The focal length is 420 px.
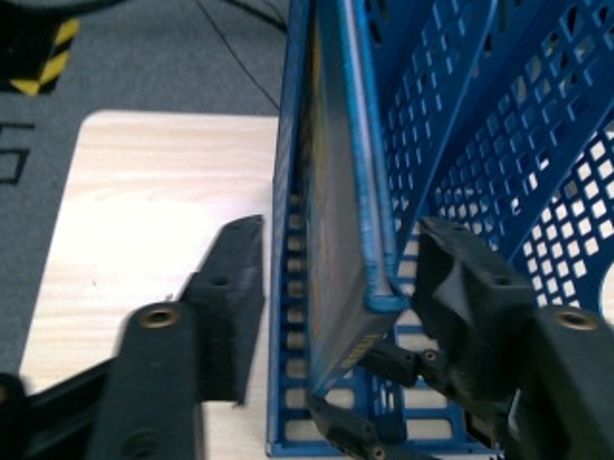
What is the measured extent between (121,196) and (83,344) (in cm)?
14.5

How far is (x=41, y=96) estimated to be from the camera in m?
1.19

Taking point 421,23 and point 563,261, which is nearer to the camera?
point 421,23

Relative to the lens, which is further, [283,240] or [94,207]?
[94,207]

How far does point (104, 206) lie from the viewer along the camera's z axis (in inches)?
15.98

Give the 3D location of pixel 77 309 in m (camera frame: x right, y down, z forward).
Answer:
(-0.199, 0.069, 0.359)

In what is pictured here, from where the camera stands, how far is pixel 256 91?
1291mm

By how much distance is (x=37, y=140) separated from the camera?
112.5cm

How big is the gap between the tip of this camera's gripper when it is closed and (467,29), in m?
0.15

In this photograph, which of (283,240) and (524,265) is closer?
(283,240)

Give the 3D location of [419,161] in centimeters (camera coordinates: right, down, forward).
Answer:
(7.0, -4.3, 26.2)

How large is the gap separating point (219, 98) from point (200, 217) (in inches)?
37.34

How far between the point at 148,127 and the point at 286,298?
0.801 ft

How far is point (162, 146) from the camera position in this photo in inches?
17.51

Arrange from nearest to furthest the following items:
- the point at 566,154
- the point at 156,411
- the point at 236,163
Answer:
the point at 156,411
the point at 566,154
the point at 236,163

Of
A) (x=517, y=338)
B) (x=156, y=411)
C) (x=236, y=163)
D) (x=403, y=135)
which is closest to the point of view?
(x=156, y=411)

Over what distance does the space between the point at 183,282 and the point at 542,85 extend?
1.059 feet

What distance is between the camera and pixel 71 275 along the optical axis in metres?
0.37

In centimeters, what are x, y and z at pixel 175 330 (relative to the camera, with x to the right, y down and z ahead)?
(-2.1, 1.6, 6.7)

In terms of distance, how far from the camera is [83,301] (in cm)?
36.3

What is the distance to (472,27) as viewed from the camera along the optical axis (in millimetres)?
197

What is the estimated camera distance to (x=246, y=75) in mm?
1314

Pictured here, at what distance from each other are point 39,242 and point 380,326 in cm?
112.6

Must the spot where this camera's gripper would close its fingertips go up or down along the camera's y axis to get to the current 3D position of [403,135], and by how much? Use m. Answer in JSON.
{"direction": "up", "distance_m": 0.074}

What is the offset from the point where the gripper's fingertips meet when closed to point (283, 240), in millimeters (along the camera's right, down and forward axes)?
(-25, 0, 167)

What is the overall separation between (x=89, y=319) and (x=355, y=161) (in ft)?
1.14

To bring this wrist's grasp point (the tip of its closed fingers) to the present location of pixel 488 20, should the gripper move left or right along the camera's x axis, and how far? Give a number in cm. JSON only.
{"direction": "right", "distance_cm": 7.2}
